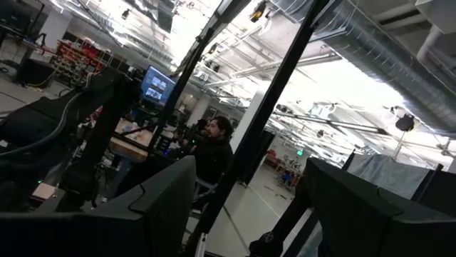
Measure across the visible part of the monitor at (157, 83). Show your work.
Physical size ≈ 40.1 cm
Opposite edges: (149, 100), (163, 74)
Size in pixels = sqrt((163 - 149)^2 + (100 - 74)^2) = 30 px
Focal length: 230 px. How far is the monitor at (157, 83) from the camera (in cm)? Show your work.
Depth = focal length * physical size / size in pixels = 230 * 40.1 / 30 = 307.4 cm
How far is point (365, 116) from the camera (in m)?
4.244
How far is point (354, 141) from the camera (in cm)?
489.1
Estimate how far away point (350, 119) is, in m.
4.564
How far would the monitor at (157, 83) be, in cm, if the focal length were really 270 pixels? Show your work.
Depth = focal length * physical size / size in pixels = 270 * 40.1 / 30 = 360.9 cm
